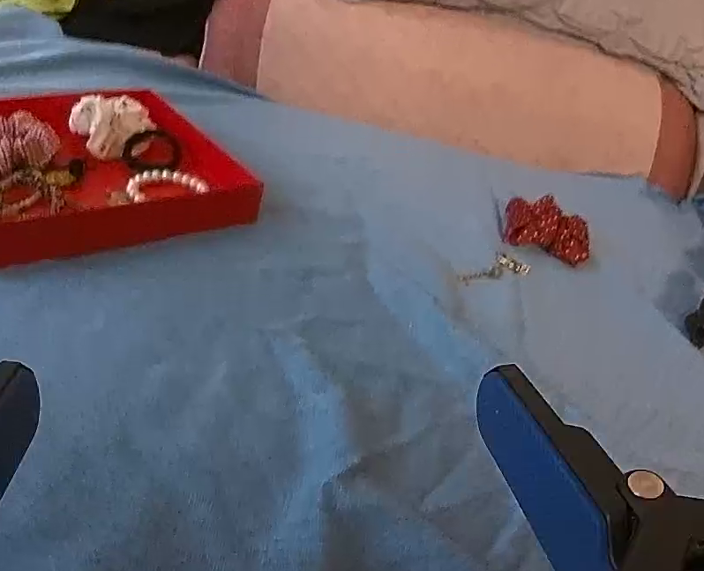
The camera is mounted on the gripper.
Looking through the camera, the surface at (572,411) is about 325 millimeters away.
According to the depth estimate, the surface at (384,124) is 755 millimeters from the camera.
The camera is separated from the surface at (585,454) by 85 millimeters.
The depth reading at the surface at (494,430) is 111 millimeters.
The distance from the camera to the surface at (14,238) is 298 millimeters.
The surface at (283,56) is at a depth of 719 millimeters.
